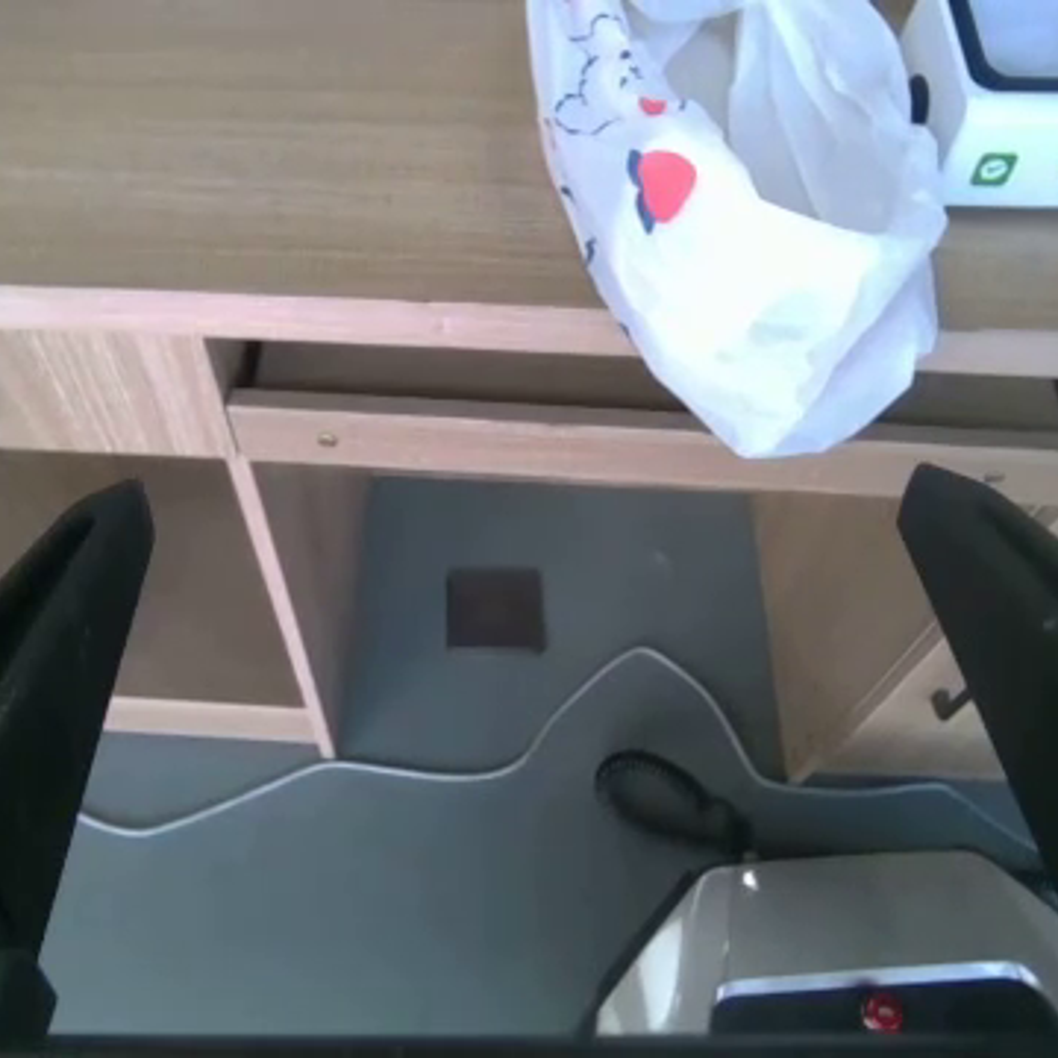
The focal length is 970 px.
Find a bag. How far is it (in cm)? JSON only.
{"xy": [756, 239], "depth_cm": 33.1}
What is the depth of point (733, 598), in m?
1.152
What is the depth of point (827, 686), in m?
0.923
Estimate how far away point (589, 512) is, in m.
1.217
